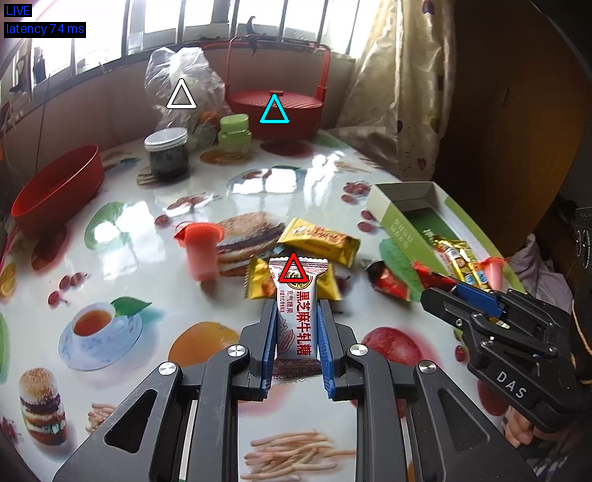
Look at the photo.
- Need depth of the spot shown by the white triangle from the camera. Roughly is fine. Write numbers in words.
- two hundred ninety-five millimetres
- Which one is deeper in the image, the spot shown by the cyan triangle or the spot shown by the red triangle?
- the spot shown by the cyan triangle
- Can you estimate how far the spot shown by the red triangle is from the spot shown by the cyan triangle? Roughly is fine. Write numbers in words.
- three hundred sixty-eight millimetres
